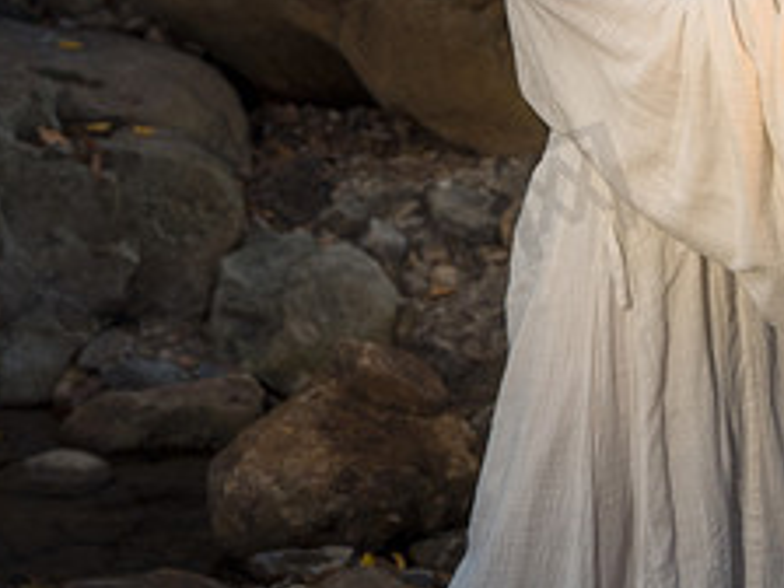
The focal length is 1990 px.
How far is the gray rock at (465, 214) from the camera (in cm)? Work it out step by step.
Endpoints: (425, 203), (504, 203)
Physical span ≈ 27.4 cm
Span in the image = 504 - 425 = 79 px
Distance = focal length · physical span / span in the image = 1990 · 27.4 / 79 = 690.2 cm
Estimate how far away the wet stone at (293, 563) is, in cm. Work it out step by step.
Endpoints: (244, 570), (355, 555)
Physical span ≈ 28.8 cm
Span in the image = √((355 - 244)² + (570 - 555)²) = 112 px
Distance = focal length · physical span / span in the image = 1990 · 28.8 / 112 = 511.7 cm
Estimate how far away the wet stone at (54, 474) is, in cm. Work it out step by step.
Endpoints: (10, 473), (112, 472)
Physical span ≈ 29.8 cm
Span in the image = √((112 - 10)² + (473 - 472)²) = 102 px
Distance = focal length · physical span / span in the image = 1990 · 29.8 / 102 = 581.4 cm
